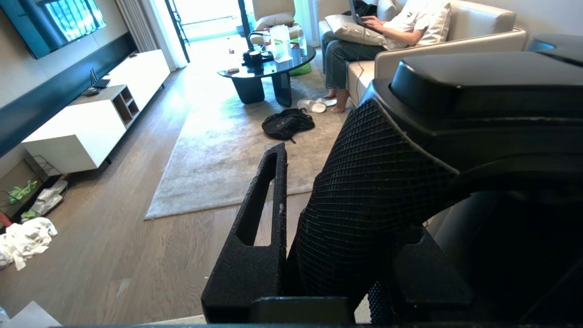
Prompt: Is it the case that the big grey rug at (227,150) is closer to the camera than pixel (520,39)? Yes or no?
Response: No.

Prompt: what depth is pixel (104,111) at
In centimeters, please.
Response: Approx. 232.2 cm.

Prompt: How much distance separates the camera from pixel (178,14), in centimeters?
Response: Approx. 411.2 cm.

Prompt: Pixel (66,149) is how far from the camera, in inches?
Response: Approx. 81.0 in.

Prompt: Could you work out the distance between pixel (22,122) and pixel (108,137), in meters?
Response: Approx. 0.570 m.

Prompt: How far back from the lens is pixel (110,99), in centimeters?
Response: Approx. 247.1 cm.

